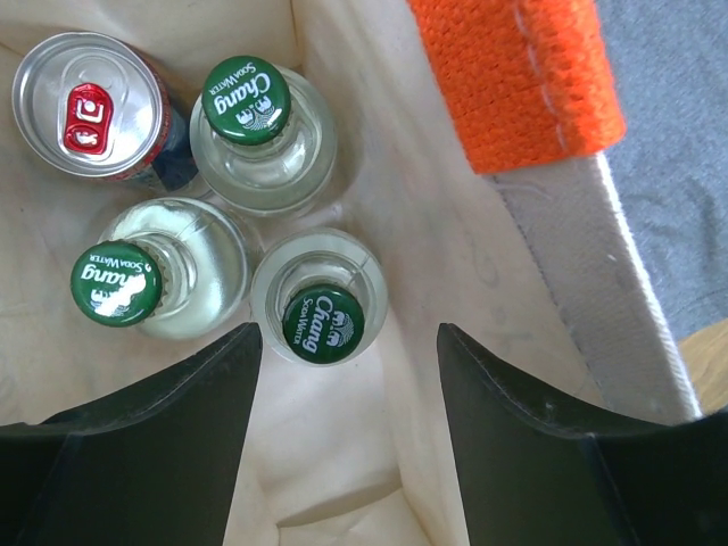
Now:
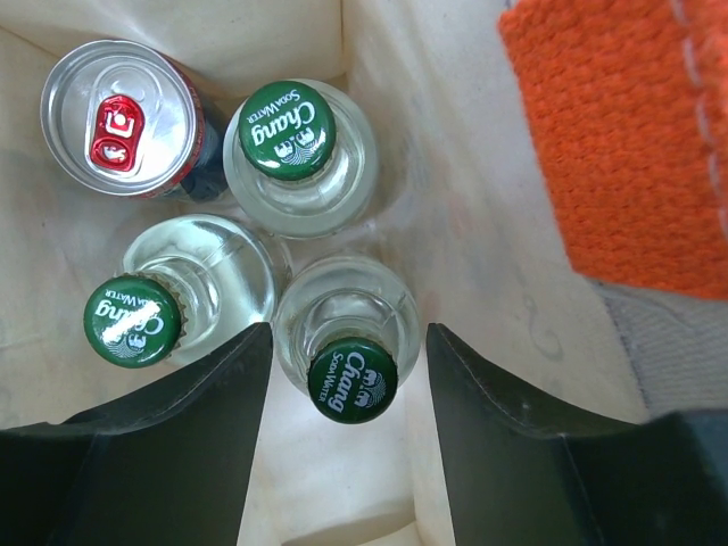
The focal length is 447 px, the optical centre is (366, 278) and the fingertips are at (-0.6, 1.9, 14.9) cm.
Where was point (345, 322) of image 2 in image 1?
[315, 278]
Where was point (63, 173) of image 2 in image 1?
[38, 161]
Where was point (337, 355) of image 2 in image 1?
[307, 300]
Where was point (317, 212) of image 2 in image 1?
[282, 185]
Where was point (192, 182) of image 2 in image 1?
[163, 168]
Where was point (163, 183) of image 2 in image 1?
[134, 164]
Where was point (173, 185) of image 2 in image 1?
[144, 167]
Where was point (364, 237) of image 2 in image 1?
[332, 220]
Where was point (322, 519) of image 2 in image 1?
[313, 495]
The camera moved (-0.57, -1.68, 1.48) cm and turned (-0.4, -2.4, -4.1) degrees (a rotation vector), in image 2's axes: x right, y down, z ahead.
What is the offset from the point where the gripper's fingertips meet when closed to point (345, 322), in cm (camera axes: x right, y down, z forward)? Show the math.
In image 1: (315, 278)
Lens distortion: small
Corrected for the turn = (315, 278) rotated by (0.4, 2.4, 4.1) degrees = (334, 272)
Disparity in y = 272 − 322 = -50 px
Pixels from centre = 272 − 278 = -6 px
Depth = (focal length × move down − pixels from centre × move ahead) / disparity = (447 × (-1.68) − (-6) × 1.48) / (-50) = (-750.96 − (-8.88)) / (-50) = -742.08 / (-50) = 14.8 cm
Right of the camera = (x − centre x) × depth / focal length = (345 − 366) × 14.8 / 447 = -0.7 cm
Down from the camera = (y − centre y) × depth / focal length = (322 − 278) × 14.8 / 447 = 1.5 cm
Offset = (right, down, depth) − fingertips = (-0.7, 1.5, 14.8) − (-0.6, 1.9, 14.9) = (-0.1, -0.4, -0.1) cm
Is that point where the fingertips would close? yes
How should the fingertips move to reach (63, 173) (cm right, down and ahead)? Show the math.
In image 1: (38, 161)
Lens distortion: small
Corrected for the turn = (38, 161) rotated by (0.4, 2.4, 4.1) degrees = (74, 139)
Disparity in y = 139 − 173 = -34 px
Pixels from centre = 139 − 278 = -139 px
Depth = (focal length × move down − pixels from centre × move ahead) / disparity = (447 × (-1.68) − (-139) × 1.48) / (-34) = (-750.96 − (-205.72)) / (-34) = -545.24 / (-34) = 16.0 cm
Right of the camera ≈ -11.0 cm
Down from the camera ≈ -3.8 cm
Offset = (right, down, depth) − fingertips = (-11.0, -3.8, 16.0) − (-0.6, 1.9, 14.9) = (-10.4, -5.7, 1.1) cm
Is that point where the fingertips would close? no
